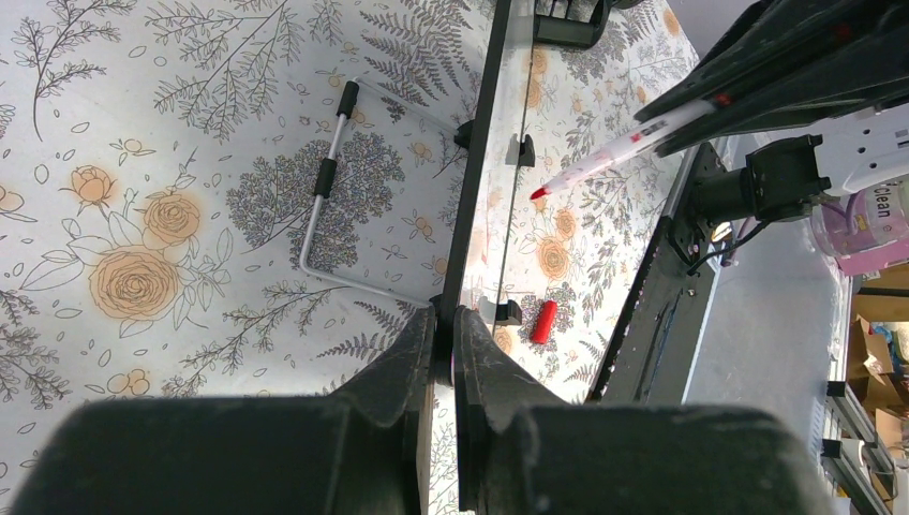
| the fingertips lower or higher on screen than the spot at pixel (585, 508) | higher |
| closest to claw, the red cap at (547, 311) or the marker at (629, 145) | the marker |
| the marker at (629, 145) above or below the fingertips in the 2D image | above |
